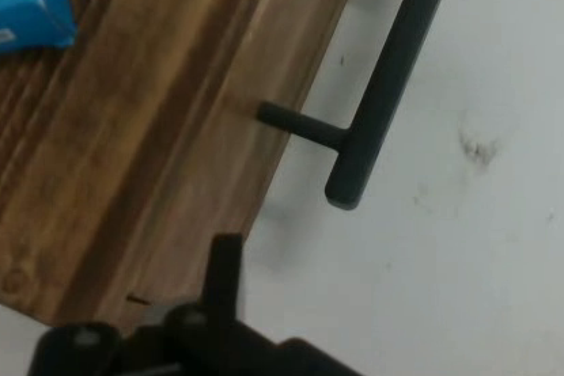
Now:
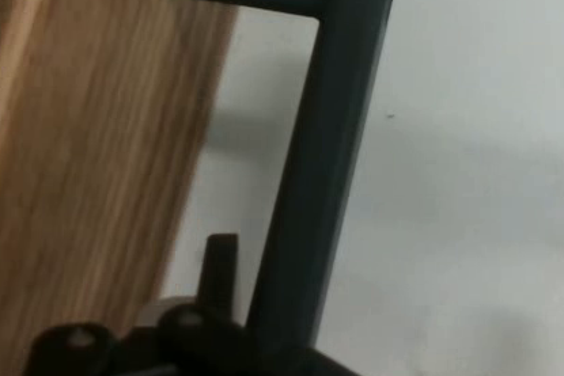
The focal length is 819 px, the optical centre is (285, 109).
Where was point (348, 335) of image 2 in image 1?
[416, 109]
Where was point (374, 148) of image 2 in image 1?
[446, 11]
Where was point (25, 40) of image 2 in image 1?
out of view
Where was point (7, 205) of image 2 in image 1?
out of view
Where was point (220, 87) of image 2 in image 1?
out of view
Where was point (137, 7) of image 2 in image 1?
out of view
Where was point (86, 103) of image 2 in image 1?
out of view
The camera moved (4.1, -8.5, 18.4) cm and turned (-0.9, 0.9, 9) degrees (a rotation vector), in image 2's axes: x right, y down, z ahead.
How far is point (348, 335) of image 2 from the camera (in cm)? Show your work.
Same point in image 1: (416, 109)
Lens distortion: small
Corrected for the turn = (416, 109) rotated by (0.9, -0.9, -9) degrees = (400, 77)
Disparity in y = 77 - 335 = -258 px
Pixels from centre = 77 - 109 = -32 px
Depth = (focal length * move down - pixels from centre * move ahead) / disparity = (819 * (-8.5) - (-32) * 18.4) / (-258) = (-6961.5 - (-588.8)) / (-258) = -6372.7 / (-258) = 24.7 cm
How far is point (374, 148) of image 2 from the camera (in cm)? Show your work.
Same point in image 1: (446, 11)
Lens distortion: small
Corrected for the turn = (446, 11) rotated by (0.9, -0.9, -9) degrees = (415, -25)
Disparity in y = -25 - 148 = -173 px
Pixels from centre = -25 - 109 = -134 px
Depth = (focal length * move down - pixels from centre * move ahead) / disparity = (819 * (-8.5) - (-134) * 18.4) / (-173) = (-6961.5 - (-2465.6)) / (-173) = -4495.9 / (-173) = 26.0 cm
